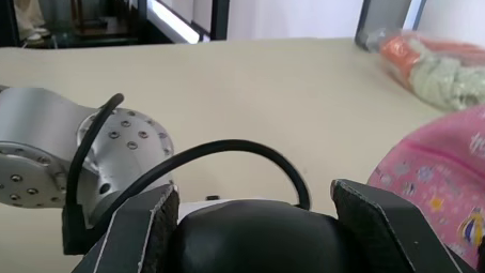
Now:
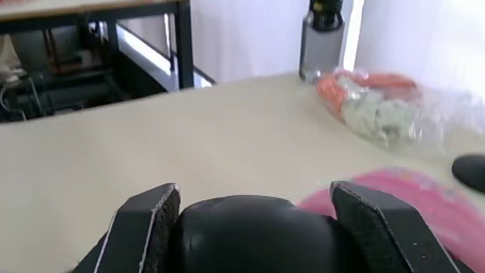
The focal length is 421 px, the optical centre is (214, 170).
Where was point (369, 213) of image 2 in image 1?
on the gripper
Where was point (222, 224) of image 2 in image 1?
on the gripper
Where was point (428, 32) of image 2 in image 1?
out of view
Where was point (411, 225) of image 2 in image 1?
on the gripper
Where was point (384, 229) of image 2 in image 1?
on the gripper
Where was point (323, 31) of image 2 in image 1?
out of view
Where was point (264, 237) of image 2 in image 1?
on the gripper
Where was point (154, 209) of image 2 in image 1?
on the gripper
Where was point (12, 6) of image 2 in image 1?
out of view
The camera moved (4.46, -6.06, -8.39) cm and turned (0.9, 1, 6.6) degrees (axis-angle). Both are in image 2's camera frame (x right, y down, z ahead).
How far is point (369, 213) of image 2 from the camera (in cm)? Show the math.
Same point in image 1: it moves with the camera, so can't triangulate
Estimated depth ~ 7.4 cm
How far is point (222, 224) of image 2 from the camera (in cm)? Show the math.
Same point in image 1: it moves with the camera, so can't triangulate
Estimated depth ~ 7.8 cm
